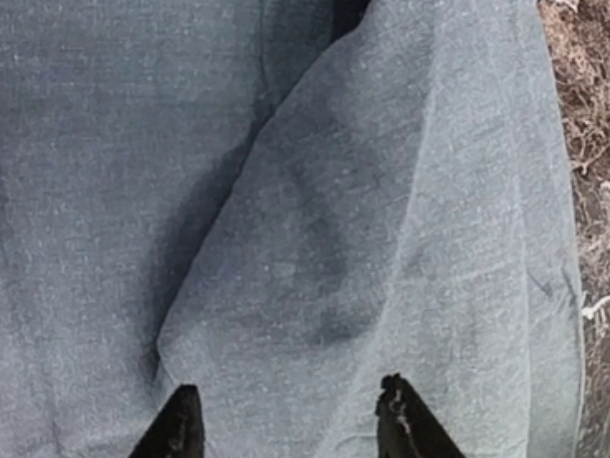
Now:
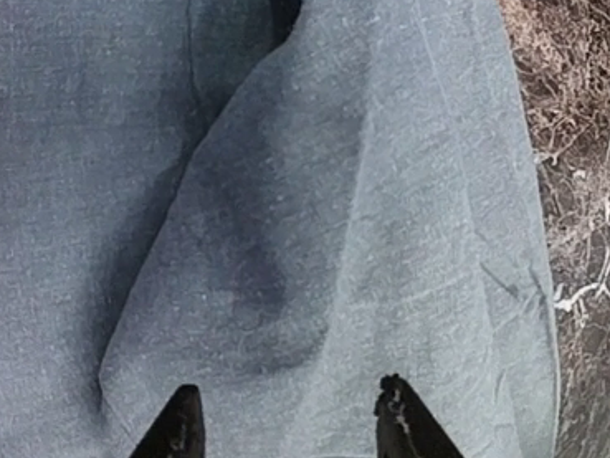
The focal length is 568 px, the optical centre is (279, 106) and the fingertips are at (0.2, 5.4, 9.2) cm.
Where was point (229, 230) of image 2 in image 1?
[293, 205]
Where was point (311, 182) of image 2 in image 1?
[376, 156]
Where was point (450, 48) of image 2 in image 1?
[496, 52]
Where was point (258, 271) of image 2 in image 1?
[320, 245]
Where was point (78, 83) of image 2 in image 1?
[156, 59]
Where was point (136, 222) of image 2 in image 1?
[202, 197]
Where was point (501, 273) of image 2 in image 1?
[537, 273]
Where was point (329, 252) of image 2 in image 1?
[391, 224]
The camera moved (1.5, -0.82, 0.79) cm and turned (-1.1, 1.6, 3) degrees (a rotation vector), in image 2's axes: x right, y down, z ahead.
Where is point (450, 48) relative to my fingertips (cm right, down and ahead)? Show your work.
Same point in image 1: (496, 52)
Lens distortion: too large to triangulate
Depth by eye ~ 21.5 cm
Right of the camera ~ 6.7 cm
Down from the camera ~ -2.2 cm
From the fingertips = (right, down, depth) - fingertips = (6.7, -2.2, 21.5) - (0.2, 5.4, 9.2) = (6.5, -7.6, 12.3) cm
Between the fingers? no
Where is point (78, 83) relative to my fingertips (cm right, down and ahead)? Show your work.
Same point in image 1: (156, 59)
Lens distortion: too large to triangulate
Depth by eye ~ 14.7 cm
Right of the camera ~ -5.4 cm
Down from the camera ~ -0.6 cm
From the fingertips = (right, down, depth) - fingertips = (-5.4, -0.6, 14.7) - (0.2, 5.4, 9.2) = (-5.6, -6.0, 5.5) cm
Between the fingers? no
